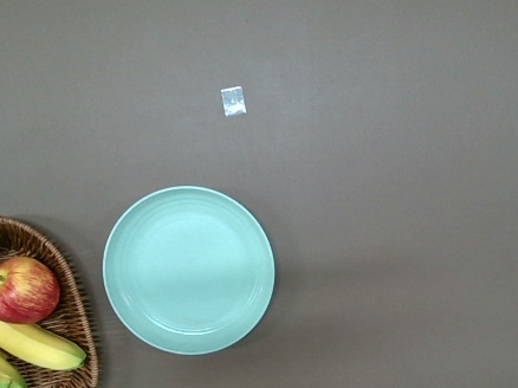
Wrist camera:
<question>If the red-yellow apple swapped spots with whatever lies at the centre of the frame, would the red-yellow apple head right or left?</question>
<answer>right</answer>
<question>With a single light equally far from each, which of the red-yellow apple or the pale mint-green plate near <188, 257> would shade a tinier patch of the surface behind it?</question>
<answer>the red-yellow apple</answer>
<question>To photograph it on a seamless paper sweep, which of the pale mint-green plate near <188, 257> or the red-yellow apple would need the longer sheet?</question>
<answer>the pale mint-green plate</answer>
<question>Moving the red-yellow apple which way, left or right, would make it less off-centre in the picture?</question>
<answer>right</answer>
